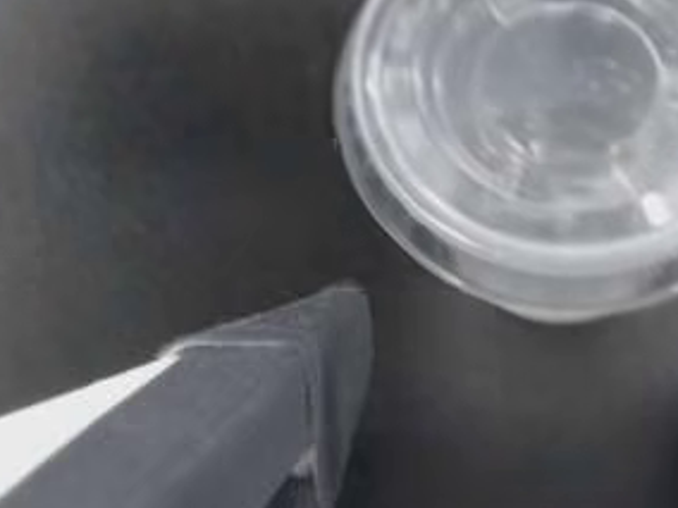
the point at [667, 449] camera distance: 16.0 centimeters
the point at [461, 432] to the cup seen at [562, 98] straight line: 3.8 centimeters
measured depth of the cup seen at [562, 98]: 15.3 centimeters
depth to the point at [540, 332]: 16.7 centimeters
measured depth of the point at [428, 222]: 14.8 centimeters
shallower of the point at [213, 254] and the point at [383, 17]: The point at [383, 17]
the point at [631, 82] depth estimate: 15.3 centimeters
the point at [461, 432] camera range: 16.3 centimeters
